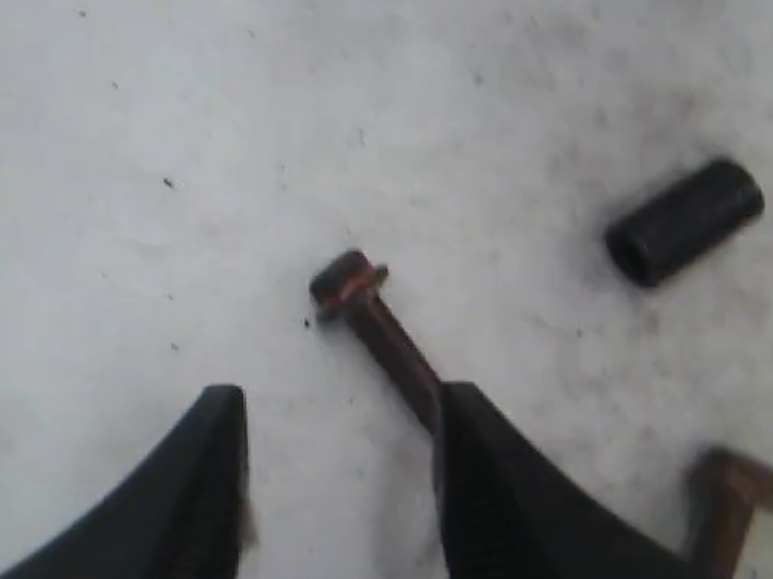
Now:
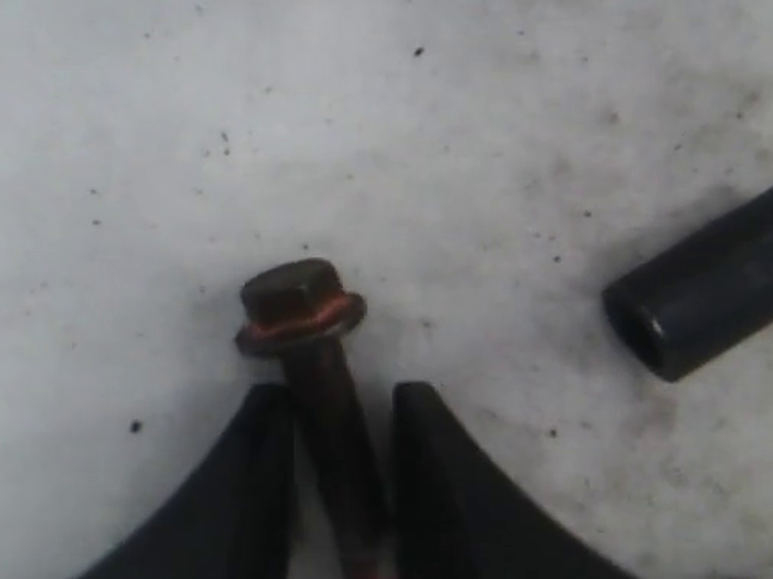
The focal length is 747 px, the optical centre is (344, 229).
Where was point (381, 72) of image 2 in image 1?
[454, 90]
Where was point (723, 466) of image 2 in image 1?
[695, 360]
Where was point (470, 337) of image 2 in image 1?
[519, 268]
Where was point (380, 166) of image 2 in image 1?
[455, 151]
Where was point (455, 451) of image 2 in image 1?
on the gripper
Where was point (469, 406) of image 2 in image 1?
[520, 316]
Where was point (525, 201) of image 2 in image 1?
[551, 175]
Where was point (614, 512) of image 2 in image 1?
[623, 393]
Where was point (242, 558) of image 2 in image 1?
on the gripper
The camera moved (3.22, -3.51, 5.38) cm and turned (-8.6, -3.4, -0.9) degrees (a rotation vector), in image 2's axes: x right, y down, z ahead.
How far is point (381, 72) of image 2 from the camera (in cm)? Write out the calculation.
In image 1: (454, 90)
Lens distortion: small
Corrected for the turn = (454, 90) rotated by (8.6, 3.4, 0.9) degrees = (508, -30)
Disparity in x = 508 - 381 = 127 px
Pixels from centre = 508 - 344 = 164 px
Depth = (focal length * move right - pixels from centre * move ahead) / disparity = (747 * 3.22 - 164 * 5.38) / 127 = (2405.34 - 882.32) / 127 = 1523.02 / 127 = 12.0 cm
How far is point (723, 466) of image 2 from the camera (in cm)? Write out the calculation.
In image 1: (695, 360)
Lens distortion: small
Corrected for the turn = (695, 360) rotated by (8.6, 3.4, 0.9) degrees = (743, 255)
Disparity in y = 255 - 466 = -211 px
Pixels from centre = 255 - 229 = 26 px
Depth = (focal length * move down - pixels from centre * move ahead) / disparity = (747 * (-3.51) - 26 * 5.38) / (-211) = (-2621.97 - 139.88) / (-211) = -2761.85 / (-211) = 13.1 cm
